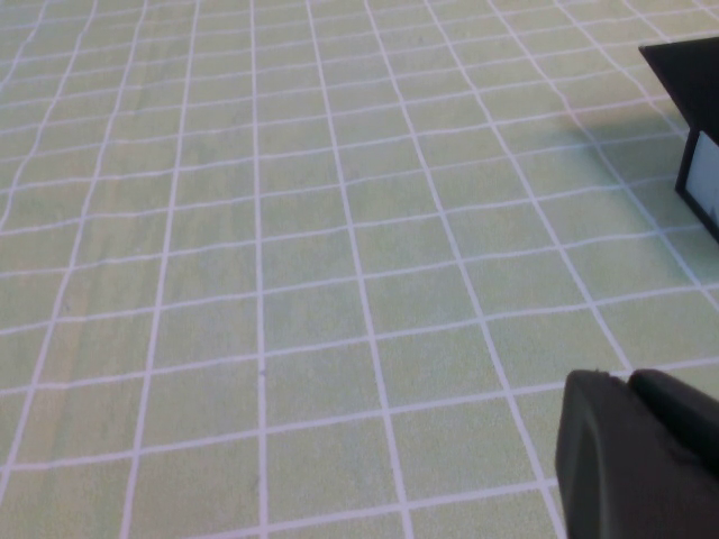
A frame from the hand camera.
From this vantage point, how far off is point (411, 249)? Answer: About 33.3 cm from the camera.
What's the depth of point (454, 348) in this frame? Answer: I'd say 28.3 cm.
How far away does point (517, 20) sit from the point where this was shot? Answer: Maybe 51.9 cm.
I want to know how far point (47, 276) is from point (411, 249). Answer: I'd say 18.3 cm.
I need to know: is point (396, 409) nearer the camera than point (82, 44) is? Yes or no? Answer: Yes
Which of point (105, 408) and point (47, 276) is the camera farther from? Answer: Point (47, 276) is farther.
